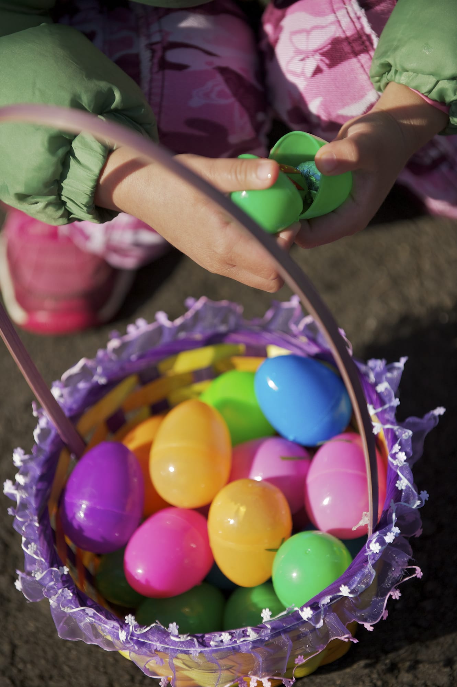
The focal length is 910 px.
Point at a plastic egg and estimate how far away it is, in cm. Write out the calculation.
Position in the image: (103, 498)
Edge pixels: (90, 549), (115, 442)
Span in the image = sqrt((115 - 90)^2 + (549 - 442)^2) = 110 px
Physical span ≈ 5.9 cm
Distance from the camera = focal length * physical span / span in the image = 910 * 5.9 / 110 = 48.8 cm
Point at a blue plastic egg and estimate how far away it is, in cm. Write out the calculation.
Position in the image: (303, 398)
Edge pixels: (259, 367), (344, 429)
Span in the image = sqrt((344 - 259)^2 + (429 - 367)^2) = 105 px
Physical span ≈ 6.0 cm
Distance from the camera = focal length * physical span / span in the image = 910 * 6.0 / 105 = 52.0 cm
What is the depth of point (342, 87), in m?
0.536
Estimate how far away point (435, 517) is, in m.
0.560
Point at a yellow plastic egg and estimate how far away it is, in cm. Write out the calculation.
Position in the image: (191, 455)
Edge pixels: (182, 507), (199, 400)
Span in the image = sqrt((199 - 182)^2 + (507 - 400)^2) = 108 px
Physical span ≈ 6.0 cm
Distance from the camera = focal length * physical span / span in the image = 910 * 6.0 / 108 = 50.6 cm
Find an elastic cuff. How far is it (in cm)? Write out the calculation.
Position in the image: (83, 180)
Edge pixels: (83, 133), (83, 219)
Span in the image = 219 - 133 = 86 px
Physical span ≈ 4.4 cm
Distance from the camera = focal length * physical span / span in the image = 910 * 4.4 / 86 = 46.6 cm
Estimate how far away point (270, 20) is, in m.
0.553
